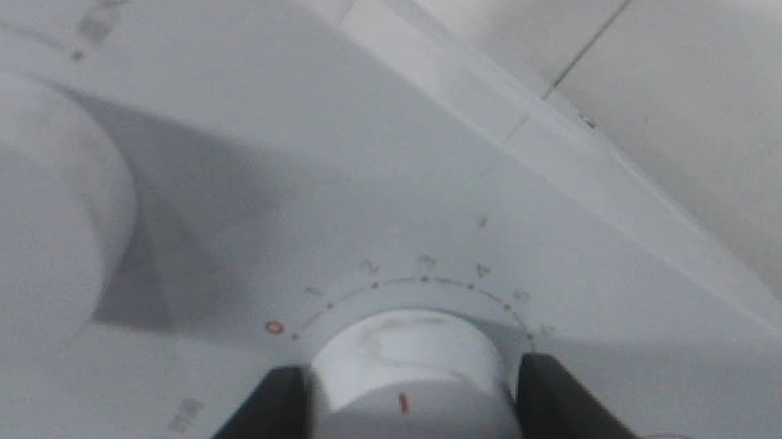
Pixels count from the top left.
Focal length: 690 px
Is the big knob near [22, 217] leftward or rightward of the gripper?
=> left
